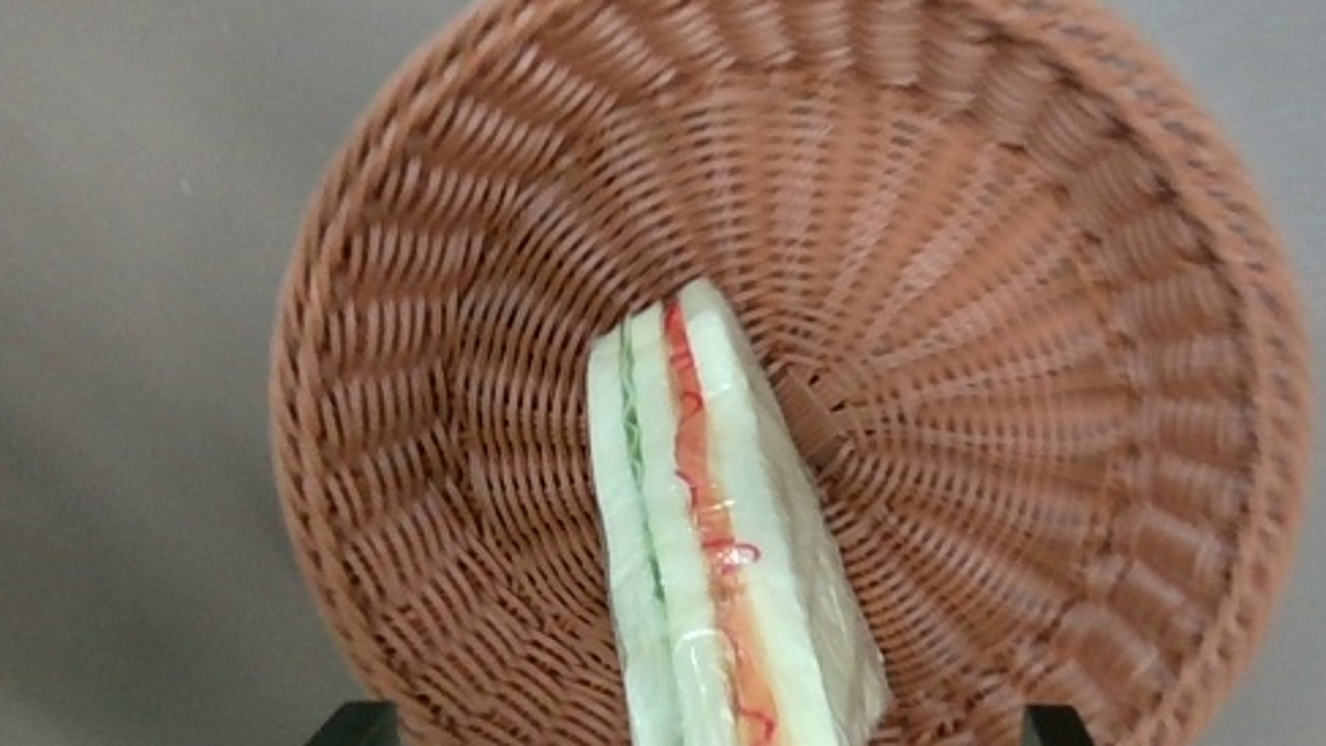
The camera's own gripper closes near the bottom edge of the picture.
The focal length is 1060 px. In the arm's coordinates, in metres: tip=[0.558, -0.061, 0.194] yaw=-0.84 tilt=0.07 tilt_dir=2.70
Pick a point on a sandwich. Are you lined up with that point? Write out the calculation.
Sandwich: pixel (720, 584)
Spot straight below the gripper: (773, 501)
Error right in the picture ≈ -0.012 m
Error up in the picture ≈ -0.016 m
Picture right, in the arm's axes = (cos(yaw), sin(yaw)) = (cos(-0.84), sin(-0.84)) = (0.667, -0.745)
Picture up, in the arm's axes = (-sin(yaw), cos(yaw)) = (0.745, 0.667)
Move = error right × picture right + error up × picture up = -0.012 × (0.667, -0.745) + (-0.016) × (0.745, 0.667) = (-0.020, -0.002) m
Target = tip + move = (0.558, -0.061) + (-0.020, -0.002) = (0.538, -0.063) m
Length of the move = √((-0.020)² + (-0.002)²) = 0.02010 m
Lined up (within 0.02 m)? 0.02010 ≥ 0.02, so no
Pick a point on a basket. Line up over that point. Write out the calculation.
Basket: pixel (1063, 205)
Spot straight below the gripper: (773, 501)
Error right in the picture ≈ 0.084 m
Error up in the picture ≈ 0.074 m
Picture right, in the arm's axes = (cos(yaw), sin(yaw)) = (cos(-0.84), sin(-0.84)) = (0.667, -0.745)
Picture up, in the arm's axes = (-sin(yaw), cos(yaw)) = (0.745, 0.667)
Move = error right × picture right + error up × picture up = 0.084 × (0.667, -0.745) + 0.074 × (0.745, 0.667) = (0.111, -0.013) m
Target = tip + move = (0.558, -0.061) + (0.111, -0.013) = (0.669, -0.074) m
Length of the move = √(0.111² + (-0.013)²) = 0.112 m
Lined up before the move (within 0.02 m)? 0.112 ≥ 0.02, so no
